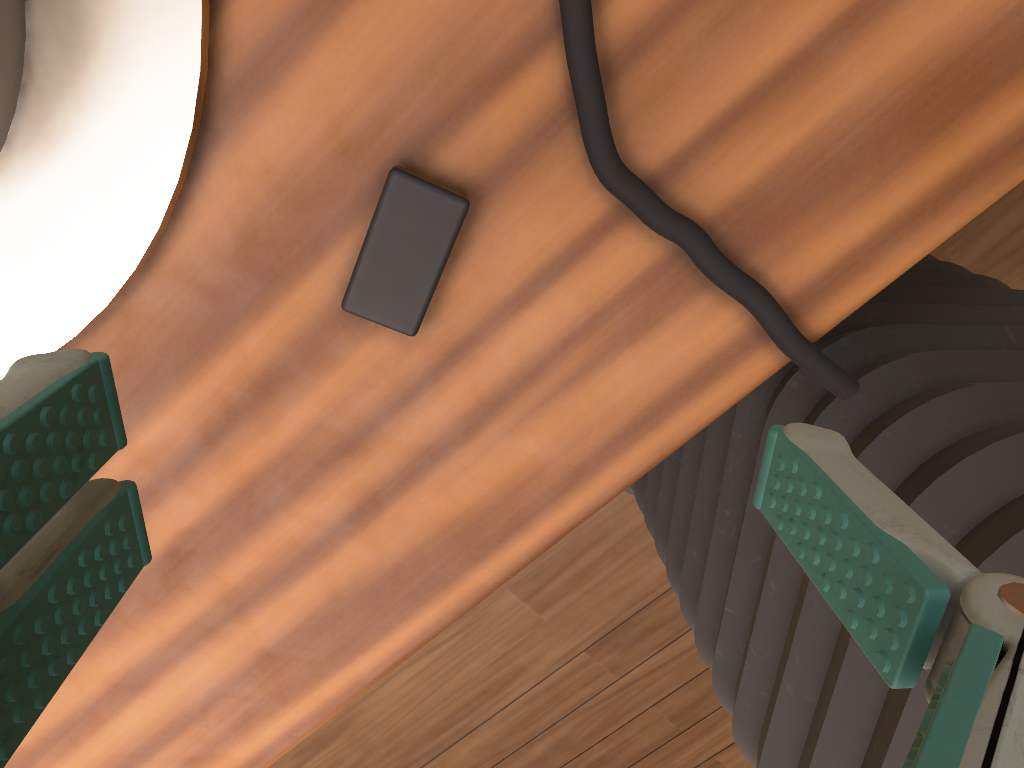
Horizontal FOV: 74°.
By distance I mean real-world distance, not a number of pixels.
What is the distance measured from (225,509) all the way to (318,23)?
0.23 meters

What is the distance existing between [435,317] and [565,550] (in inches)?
43.18

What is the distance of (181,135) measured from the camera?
261 millimetres

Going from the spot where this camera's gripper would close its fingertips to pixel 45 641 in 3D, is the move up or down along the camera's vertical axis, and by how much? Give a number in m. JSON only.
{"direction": "down", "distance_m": 0.024}

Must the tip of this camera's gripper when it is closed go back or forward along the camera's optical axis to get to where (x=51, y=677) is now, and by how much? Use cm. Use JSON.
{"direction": "back", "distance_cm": 2.8}

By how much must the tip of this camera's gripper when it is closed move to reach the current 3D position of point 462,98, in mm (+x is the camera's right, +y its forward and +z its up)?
(-9, 141, 130)

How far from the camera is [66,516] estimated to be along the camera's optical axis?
115mm

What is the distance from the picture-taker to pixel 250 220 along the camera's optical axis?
0.939 ft

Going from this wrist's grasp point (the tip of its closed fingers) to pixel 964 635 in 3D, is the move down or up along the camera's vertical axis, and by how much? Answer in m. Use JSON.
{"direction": "down", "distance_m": 0.018}

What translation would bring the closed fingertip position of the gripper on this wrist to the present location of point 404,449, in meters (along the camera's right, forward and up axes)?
(-0.043, 0.204, -0.017)

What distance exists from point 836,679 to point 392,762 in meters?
1.43

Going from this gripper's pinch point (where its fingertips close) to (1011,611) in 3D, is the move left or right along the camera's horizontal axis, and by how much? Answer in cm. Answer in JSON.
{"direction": "right", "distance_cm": 7.3}

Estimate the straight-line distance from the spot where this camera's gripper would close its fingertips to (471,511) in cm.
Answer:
22.8

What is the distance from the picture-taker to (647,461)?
0.35 meters

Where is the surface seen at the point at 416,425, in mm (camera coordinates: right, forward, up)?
(-47, 331, -20)

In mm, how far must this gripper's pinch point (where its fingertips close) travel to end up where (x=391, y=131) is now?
190

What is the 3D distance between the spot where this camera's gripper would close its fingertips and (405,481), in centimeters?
21.9

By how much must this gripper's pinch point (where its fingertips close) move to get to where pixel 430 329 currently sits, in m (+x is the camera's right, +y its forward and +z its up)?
(-0.027, 0.180, 0.040)

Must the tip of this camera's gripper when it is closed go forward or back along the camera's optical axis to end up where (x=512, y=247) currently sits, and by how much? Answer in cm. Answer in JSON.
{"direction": "forward", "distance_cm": 16.7}

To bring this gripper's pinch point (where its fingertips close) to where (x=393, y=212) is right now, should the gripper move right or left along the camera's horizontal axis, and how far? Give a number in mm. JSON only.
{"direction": "left", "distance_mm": 38}
